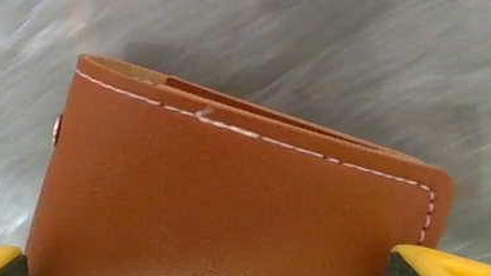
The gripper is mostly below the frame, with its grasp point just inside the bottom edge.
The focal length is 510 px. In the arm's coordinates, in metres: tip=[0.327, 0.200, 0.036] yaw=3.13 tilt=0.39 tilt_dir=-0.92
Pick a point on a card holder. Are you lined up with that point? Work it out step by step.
Card holder: pixel (226, 225)
Spot straight below the gripper: (206, 268)
Offset right in the picture ≈ 0.003 m
Offset up in the picture ≈ 0.009 m
Picture right, in the arm's axes = (cos(yaw), sin(yaw)) = (cos(3.13), sin(3.13)) = (-1.000, 0.012)
Picture up, in the arm's axes = (-sin(yaw), cos(yaw)) = (-0.012, -1.000)
Move = offset right * picture right + offset up * picture up = 0.003 * (-1.000, 0.012) + 0.009 * (-0.012, -1.000) = (-0.003, -0.009) m
Target = tip + move = (0.327, 0.200) + (-0.003, -0.009) = (0.324, 0.191) m
Length of the move = sqrt((-0.003)^2 + (-0.009)^2) = 0.009 m
Lined up (within 0.02 m)? 0.009 < 0.02, so yes
